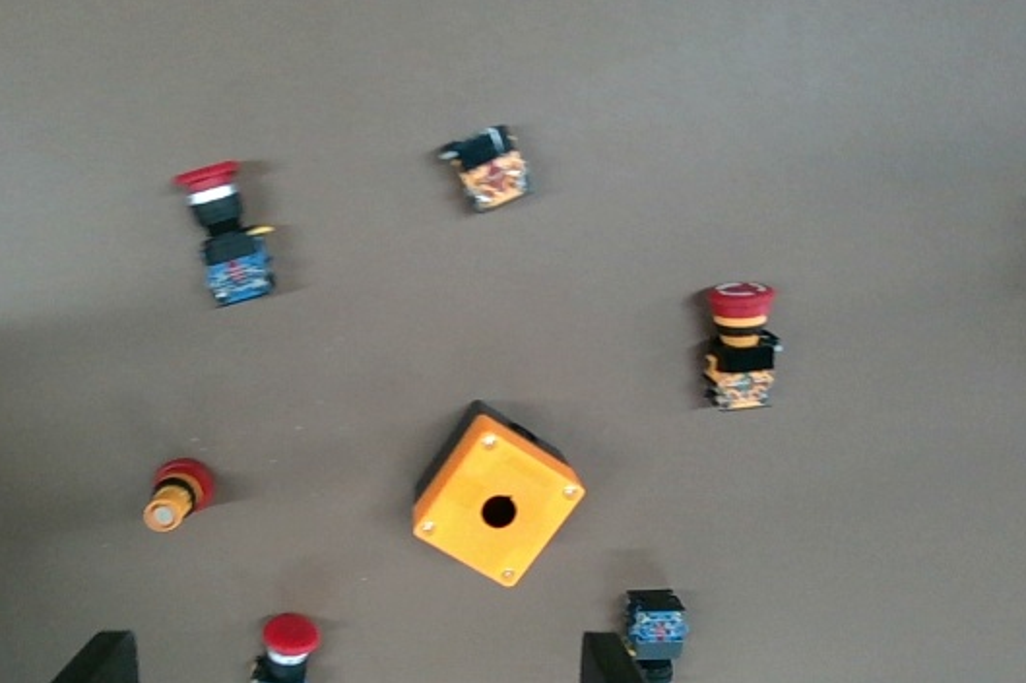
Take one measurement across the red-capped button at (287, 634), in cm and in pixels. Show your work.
True size ≈ 3.7 cm
Opposite edges: (264, 634), (319, 634)
Size in the image = 319 − 264 = 55 px
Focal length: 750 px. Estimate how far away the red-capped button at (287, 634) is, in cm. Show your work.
Distance from the camera = focal length × true size / size in the image = 750 × 3.7 / 55 = 50.5 cm
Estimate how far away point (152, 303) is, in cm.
46.5
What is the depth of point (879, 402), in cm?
49.5
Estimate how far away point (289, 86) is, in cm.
43.0
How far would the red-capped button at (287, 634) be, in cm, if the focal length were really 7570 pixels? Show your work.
Distance from the camera = focal length × true size / size in the image = 7570 × 3.7 / 55 = 509.3 cm
